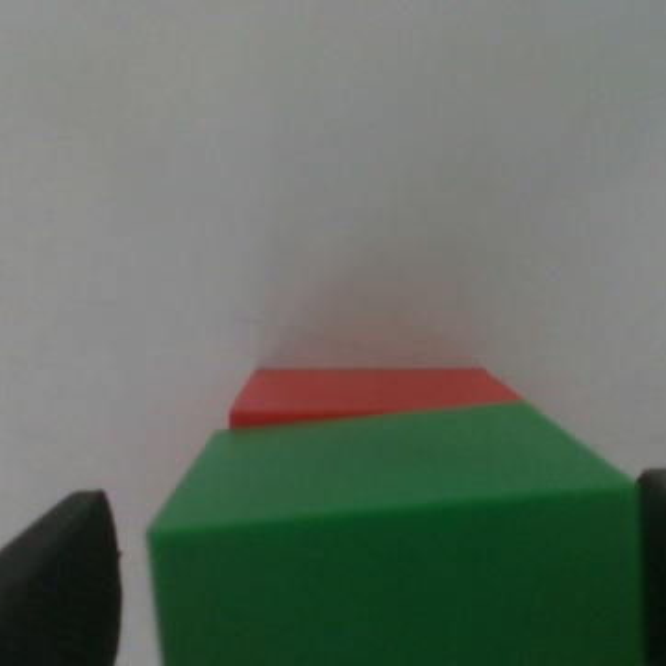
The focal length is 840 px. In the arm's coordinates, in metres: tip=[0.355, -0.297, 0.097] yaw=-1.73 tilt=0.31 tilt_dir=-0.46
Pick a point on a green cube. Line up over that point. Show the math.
Green cube: at (413, 537)
Where the gripper would land: (380, 551)
Gap right in the image ≈ -0.001 m
Gap up in the image ≈ 0.013 m
Image right, in the arm's axes = (cos(yaw), sin(yaw)) = (cos(-1.73), sin(-1.73)) = (-0.159, -0.987)
Image up, in the arm's axes = (-sin(yaw), cos(yaw)) = (0.987, -0.159)
Move = gap right × image right + gap up × image up = -0.001 × (-0.159, -0.987) + 0.013 × (0.987, -0.159) = (0.013, -0.001) m
Target = tip + move = (0.355, -0.297) + (0.013, -0.001) = (0.368, -0.298) m
Distance to move = √(0.013² + (-0.001)²) = 0.013 m
Already lined up (within 0.02 m)? 0.013 < 0.02, so yes
